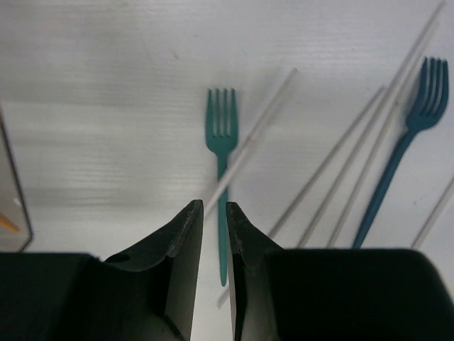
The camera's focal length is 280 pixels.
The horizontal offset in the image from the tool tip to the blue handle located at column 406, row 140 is 14 cm right.
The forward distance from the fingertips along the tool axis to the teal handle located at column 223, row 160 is 5 cm.
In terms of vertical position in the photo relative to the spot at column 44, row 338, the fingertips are further up.
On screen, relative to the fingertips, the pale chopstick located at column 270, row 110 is higher.
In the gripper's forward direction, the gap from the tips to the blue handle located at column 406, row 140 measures 6 cm.
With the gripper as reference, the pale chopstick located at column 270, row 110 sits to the right.
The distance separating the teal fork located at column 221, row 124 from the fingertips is 7 cm.
